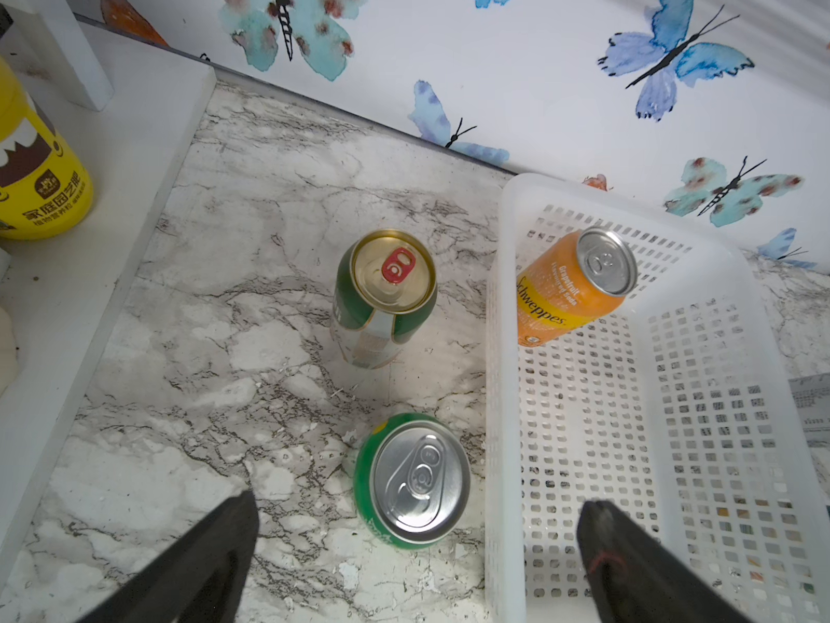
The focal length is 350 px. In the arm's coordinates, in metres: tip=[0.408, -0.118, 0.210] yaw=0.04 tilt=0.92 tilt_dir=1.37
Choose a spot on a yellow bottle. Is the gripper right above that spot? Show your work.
Yellow bottle: pixel (23, 183)
Spot straight below the gripper: (366, 500)
Offset right in the image ≈ -0.210 m
Offset up in the image ≈ 0.165 m
Image right, in the arm's axes = (cos(yaw), sin(yaw)) = (cos(0.04), sin(0.04)) = (0.999, 0.040)
Image up, in the arm's axes = (-sin(yaw), cos(yaw)) = (-0.040, 0.999)
Move = offset right × image right + offset up × image up = -0.210 × (0.999, 0.040) + 0.165 × (-0.040, 0.999) = (-0.216, 0.156) m
New position = tip + move = (0.408, -0.118) + (-0.216, 0.156) = (0.192, 0.038) m
Length of the move = √((-0.216)² + 0.156²) = 0.266 m
Lined up (within 0.02 m)? 0.266 ≥ 0.02, so no
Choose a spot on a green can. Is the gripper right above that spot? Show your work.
Green can: pixel (413, 468)
Spot straight below the gripper: (366, 500)
Offset right in the image ≈ 0.024 m
Offset up in the image ≈ 0.014 m
Image right, in the arm's axes = (cos(yaw), sin(yaw)) = (cos(0.04), sin(0.04)) = (0.999, 0.040)
Image up, in the arm's axes = (-sin(yaw), cos(yaw)) = (-0.040, 0.999)
Move = offset right × image right + offset up × image up = 0.024 × (0.999, 0.040) + 0.014 × (-0.040, 0.999) = (0.023, 0.015) m
New position = tip + move = (0.408, -0.118) + (0.023, 0.015) = (0.431, -0.103) m
Length of the move = √(0.023² + 0.015²) = 0.027 m
Lined up (within 0.02 m)? 0.027 ≥ 0.02, so no
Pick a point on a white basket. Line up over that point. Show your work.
White basket: pixel (648, 409)
Spot straight below the gripper: (366, 500)
Offset right in the image ≈ 0.311 m
Offset up in the image ≈ 0.071 m
Image right, in the arm's axes = (cos(yaw), sin(yaw)) = (cos(0.04), sin(0.04)) = (0.999, 0.040)
Image up, in the arm's axes = (-sin(yaw), cos(yaw)) = (-0.040, 0.999)
Move = offset right × image right + offset up × image up = 0.311 × (0.999, 0.040) + 0.071 × (-0.040, 0.999) = (0.308, 0.083) m
New position = tip + move = (0.408, -0.118) + (0.308, 0.083) = (0.716, -0.035) m
Length of the move = √(0.308² + 0.083²) = 0.319 m
Lined up to begin with (within 0.02 m)? 0.319 ≥ 0.02, so no
